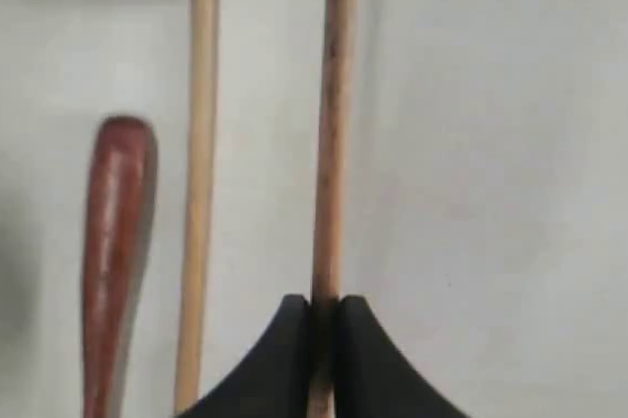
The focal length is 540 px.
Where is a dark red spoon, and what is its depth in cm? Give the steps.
Location: (112, 265)
Opposite edges: (81, 298), (136, 302)
Size in pixels = √((136 − 81)² + (302 − 298)²) = 55 px
Real size ≈ 1.7 cm
Depth = focal length × real size ÷ size in pixels = 540 × 1.7 ÷ 55 = 16.7 cm
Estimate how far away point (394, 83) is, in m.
0.156
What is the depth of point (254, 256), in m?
0.169
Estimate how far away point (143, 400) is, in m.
0.179
